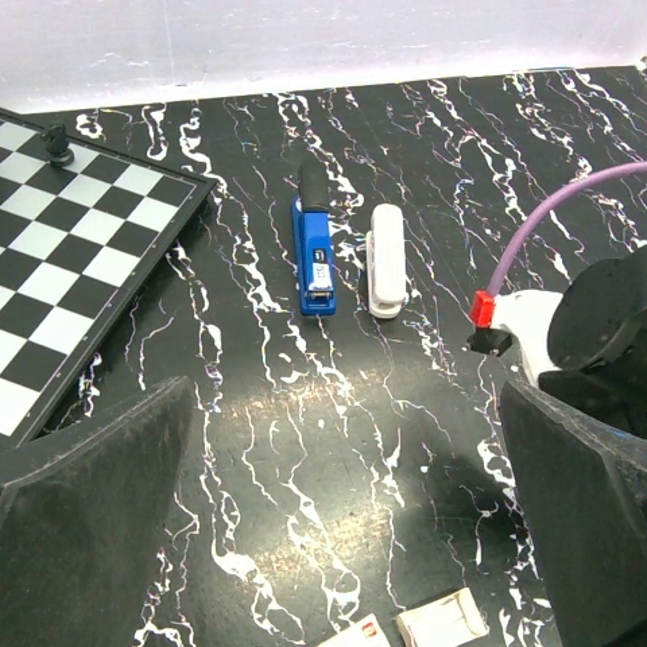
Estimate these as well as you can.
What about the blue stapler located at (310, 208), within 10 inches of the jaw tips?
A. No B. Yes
A.
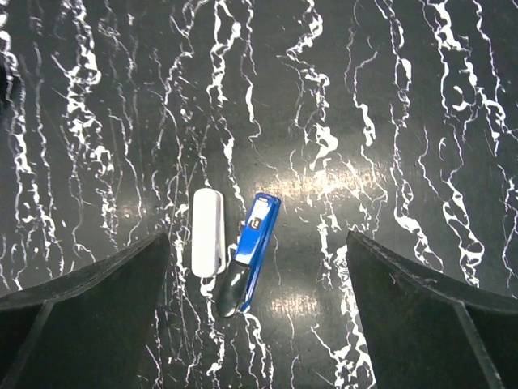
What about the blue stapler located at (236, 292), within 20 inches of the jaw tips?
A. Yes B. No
A.
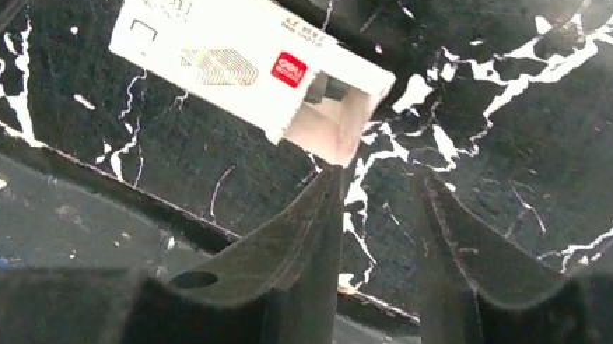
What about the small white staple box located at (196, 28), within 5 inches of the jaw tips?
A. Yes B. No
A.
